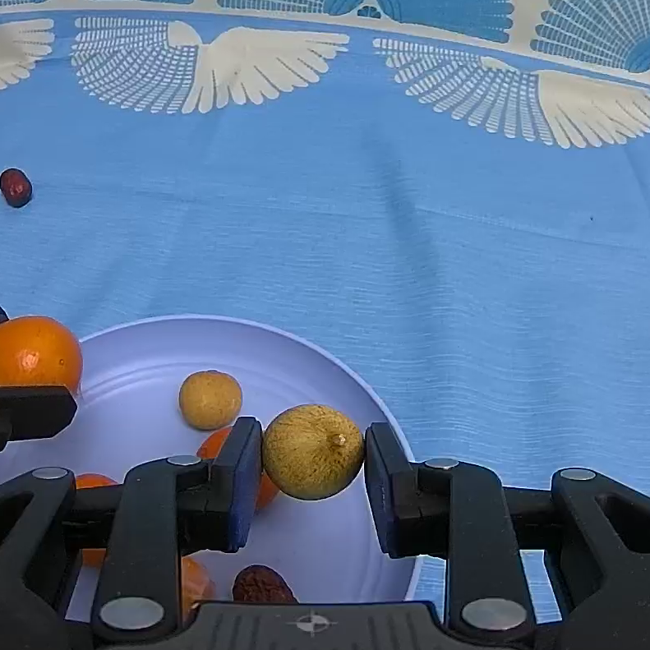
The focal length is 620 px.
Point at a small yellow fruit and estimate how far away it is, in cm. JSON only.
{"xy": [211, 398], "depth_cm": 26.6}
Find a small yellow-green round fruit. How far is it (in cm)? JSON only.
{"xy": [312, 452], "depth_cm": 12.7}
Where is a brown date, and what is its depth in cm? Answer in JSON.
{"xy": [265, 585], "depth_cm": 21.0}
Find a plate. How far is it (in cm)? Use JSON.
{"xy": [320, 366], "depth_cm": 27.6}
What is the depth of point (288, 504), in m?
0.25
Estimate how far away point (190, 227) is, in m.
0.38
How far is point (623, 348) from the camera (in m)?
0.30
